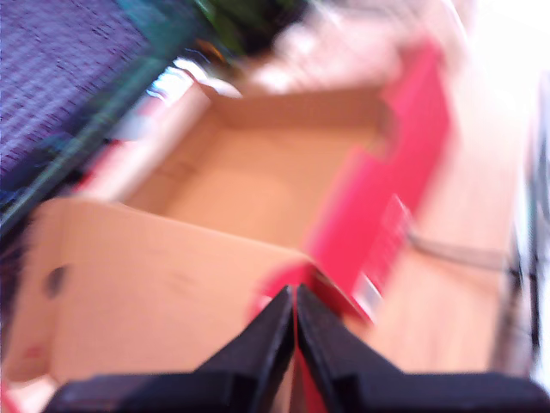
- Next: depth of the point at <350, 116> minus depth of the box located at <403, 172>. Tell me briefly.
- My estimate is 12.3 centimetres.
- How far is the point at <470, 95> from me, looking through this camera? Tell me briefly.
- The depth is 41.9 centimetres.
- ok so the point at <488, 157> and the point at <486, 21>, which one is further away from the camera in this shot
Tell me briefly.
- The point at <486, 21> is deeper.
